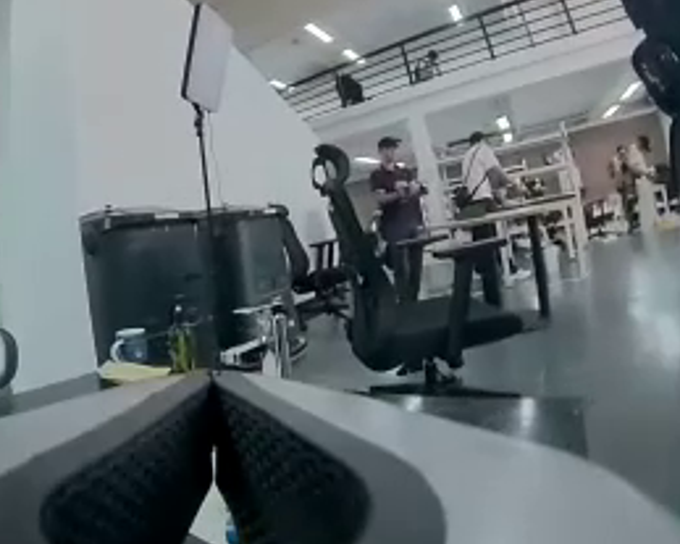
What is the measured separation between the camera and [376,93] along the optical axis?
712.8cm

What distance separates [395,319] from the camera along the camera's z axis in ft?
4.667

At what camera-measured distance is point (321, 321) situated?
3873mm

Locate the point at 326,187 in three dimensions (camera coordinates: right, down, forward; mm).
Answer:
(-41, -304, 1449)

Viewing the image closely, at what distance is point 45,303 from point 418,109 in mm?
6077

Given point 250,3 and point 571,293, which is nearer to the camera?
point 571,293

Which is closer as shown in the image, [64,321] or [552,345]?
[64,321]

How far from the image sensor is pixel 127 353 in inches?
35.53

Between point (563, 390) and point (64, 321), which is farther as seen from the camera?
point (563, 390)

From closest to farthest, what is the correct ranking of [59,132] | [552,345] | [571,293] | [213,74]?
1. [59,132]
2. [213,74]
3. [552,345]
4. [571,293]

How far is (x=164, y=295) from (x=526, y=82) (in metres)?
5.761

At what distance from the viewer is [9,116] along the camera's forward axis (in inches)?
36.51

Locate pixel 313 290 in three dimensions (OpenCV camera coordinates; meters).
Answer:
(-0.225, 0.165, 3.592)

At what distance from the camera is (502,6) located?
210.91 inches

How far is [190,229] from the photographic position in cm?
184.3

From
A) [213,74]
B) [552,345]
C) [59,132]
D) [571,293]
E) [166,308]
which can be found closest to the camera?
[59,132]

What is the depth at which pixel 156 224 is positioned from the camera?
1.648 meters

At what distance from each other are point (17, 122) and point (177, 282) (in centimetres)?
101.3

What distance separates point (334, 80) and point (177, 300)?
682.9 centimetres

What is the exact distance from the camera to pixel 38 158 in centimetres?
103.4

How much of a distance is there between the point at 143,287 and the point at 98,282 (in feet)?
0.655

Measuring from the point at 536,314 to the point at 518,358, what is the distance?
2.779 ft

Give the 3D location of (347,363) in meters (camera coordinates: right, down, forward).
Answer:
(0.060, 0.585, 2.630)
